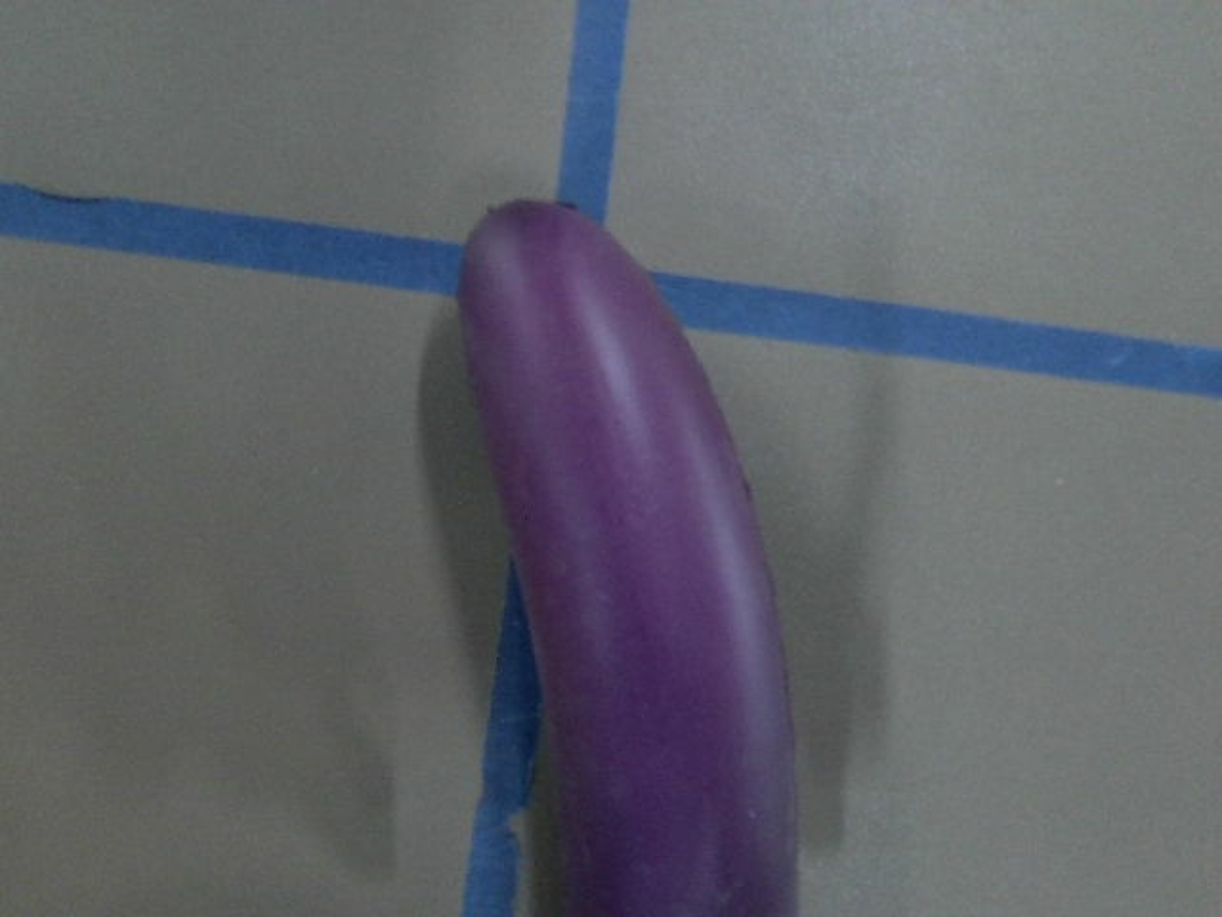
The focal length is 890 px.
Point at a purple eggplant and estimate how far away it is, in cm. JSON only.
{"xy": [625, 501], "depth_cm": 13.3}
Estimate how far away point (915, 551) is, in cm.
17.4
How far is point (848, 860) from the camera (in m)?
0.174
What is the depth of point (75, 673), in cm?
16.6
